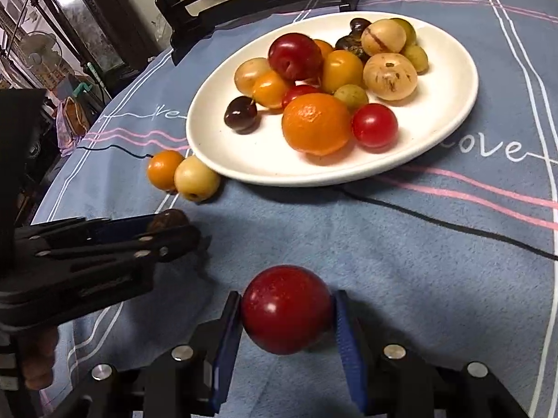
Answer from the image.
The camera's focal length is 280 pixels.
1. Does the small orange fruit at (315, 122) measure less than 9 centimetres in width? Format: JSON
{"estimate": true}
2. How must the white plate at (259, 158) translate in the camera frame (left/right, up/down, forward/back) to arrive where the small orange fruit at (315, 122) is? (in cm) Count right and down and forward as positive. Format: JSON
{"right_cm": 3.9, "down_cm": -0.9, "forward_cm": -5.3}
